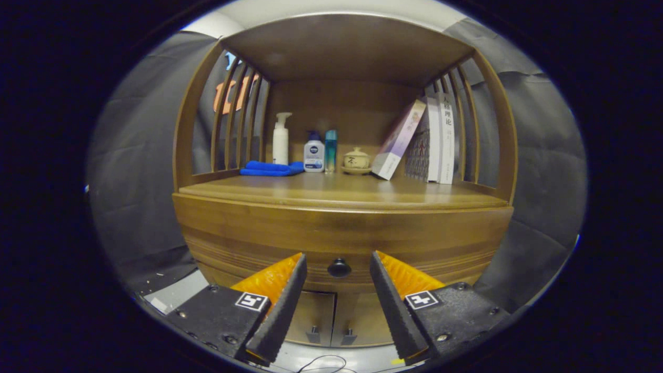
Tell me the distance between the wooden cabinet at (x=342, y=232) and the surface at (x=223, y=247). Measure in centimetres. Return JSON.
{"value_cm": 16.6}
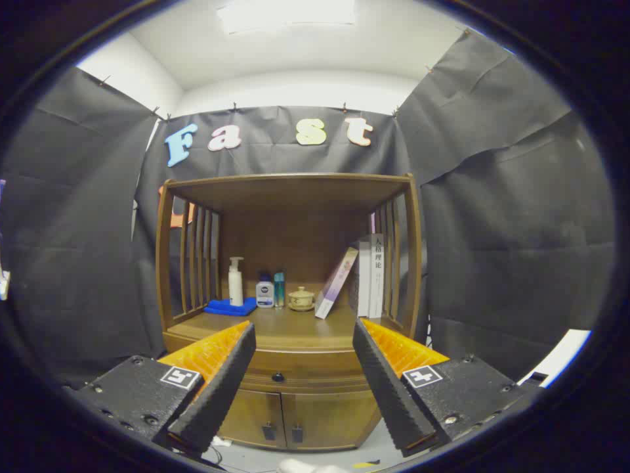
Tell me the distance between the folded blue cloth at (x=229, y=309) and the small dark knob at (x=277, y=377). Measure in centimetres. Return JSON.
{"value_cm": 29.9}
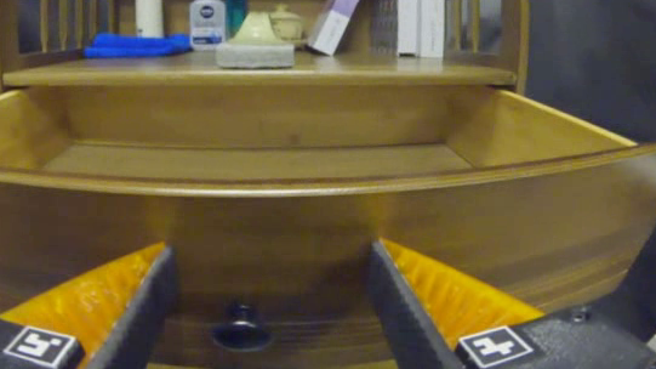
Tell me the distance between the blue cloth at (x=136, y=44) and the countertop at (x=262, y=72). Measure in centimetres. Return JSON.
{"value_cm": 27.9}
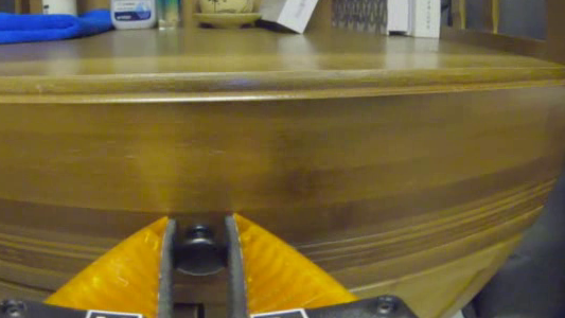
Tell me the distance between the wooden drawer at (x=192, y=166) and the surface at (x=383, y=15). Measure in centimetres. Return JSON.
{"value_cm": 30.2}
